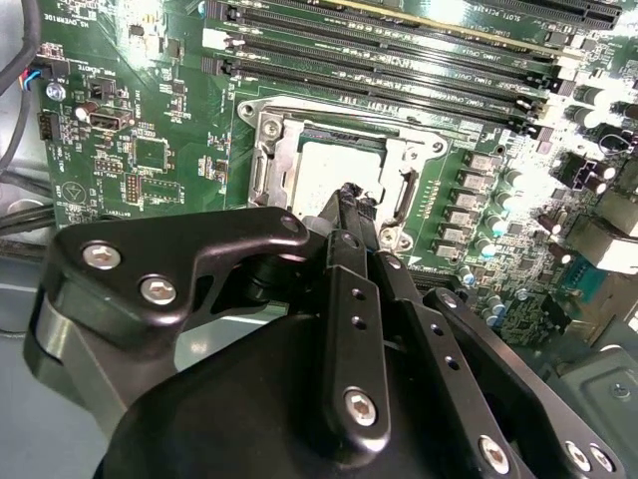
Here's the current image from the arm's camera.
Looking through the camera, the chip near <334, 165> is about 19.1cm away.
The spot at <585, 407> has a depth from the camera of 19.3cm.
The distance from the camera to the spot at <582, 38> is 17.1cm.
